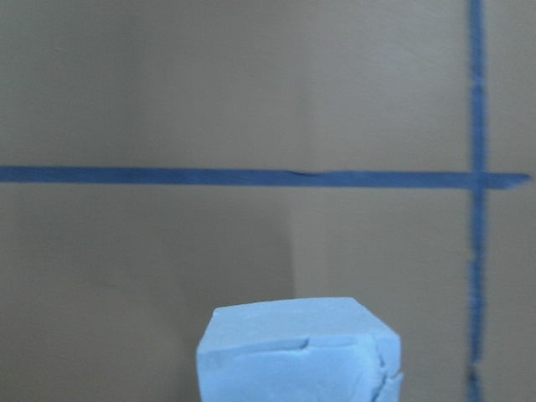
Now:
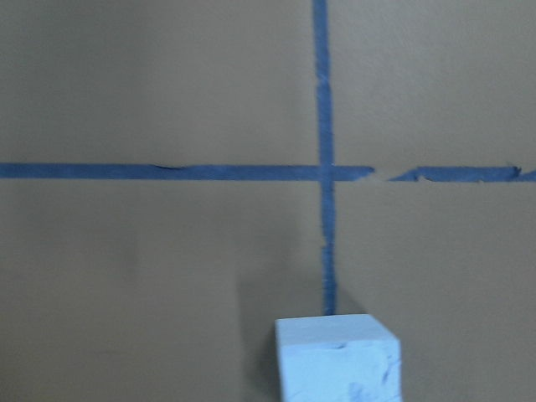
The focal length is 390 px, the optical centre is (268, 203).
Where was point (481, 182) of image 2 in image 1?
out of view
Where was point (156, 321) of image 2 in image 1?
hidden
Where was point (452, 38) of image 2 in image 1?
out of view
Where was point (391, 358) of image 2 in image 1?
moved
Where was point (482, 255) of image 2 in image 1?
out of view
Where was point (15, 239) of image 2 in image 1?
[58, 240]
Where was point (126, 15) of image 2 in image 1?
out of view
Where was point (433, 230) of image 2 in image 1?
out of view
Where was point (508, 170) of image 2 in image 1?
out of view
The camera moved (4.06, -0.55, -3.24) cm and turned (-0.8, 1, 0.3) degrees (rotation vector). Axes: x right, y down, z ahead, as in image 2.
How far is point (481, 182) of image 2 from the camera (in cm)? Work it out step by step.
Same point in image 1: out of view, so can't triangulate
Depth by eye ≈ 25.3 cm
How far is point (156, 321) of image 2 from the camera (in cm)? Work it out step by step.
Same point in image 1: hidden, so can't triangulate
Depth by eye ≈ 24.7 cm
